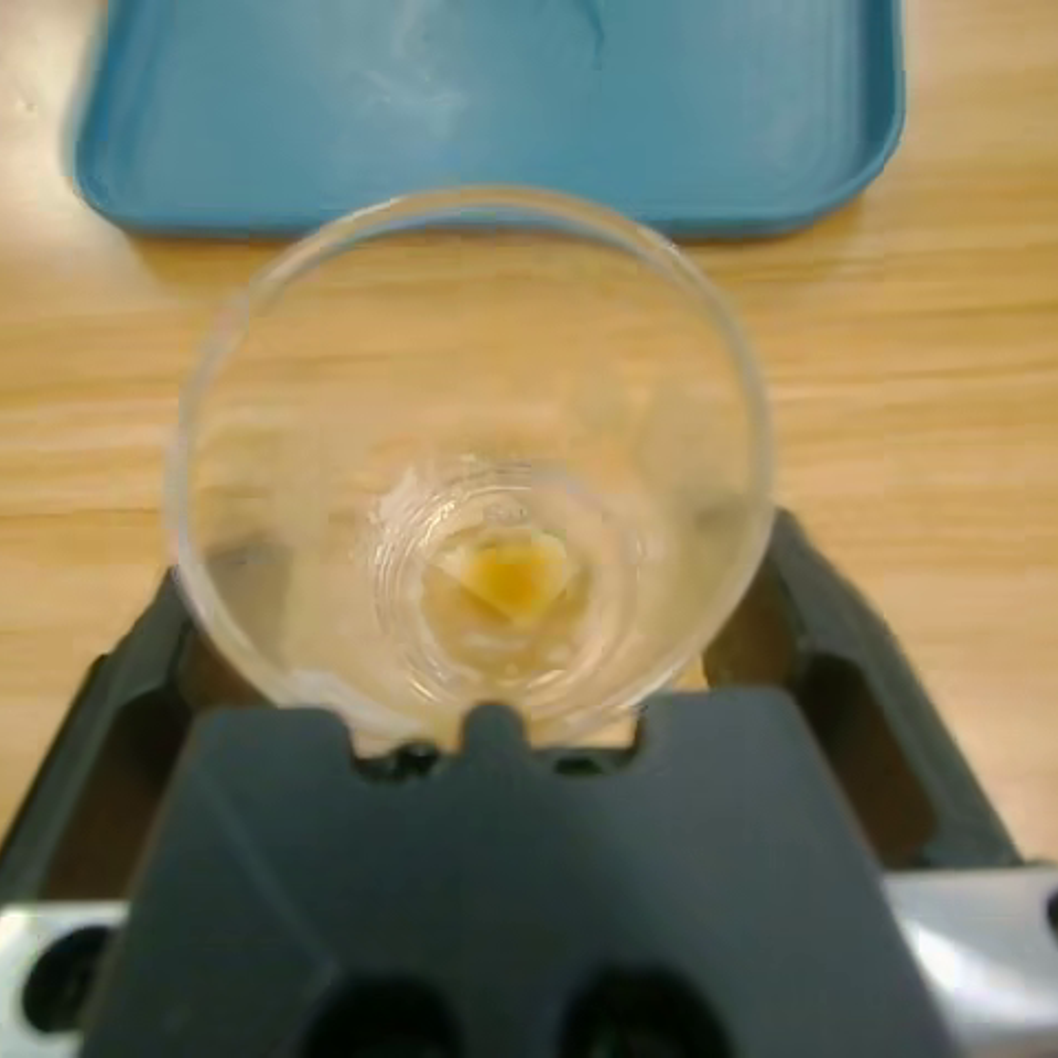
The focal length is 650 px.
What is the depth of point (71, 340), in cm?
20.2
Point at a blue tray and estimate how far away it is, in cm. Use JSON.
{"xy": [236, 115], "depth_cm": 20.6}
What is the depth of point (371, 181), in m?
0.19
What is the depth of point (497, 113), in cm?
19.1
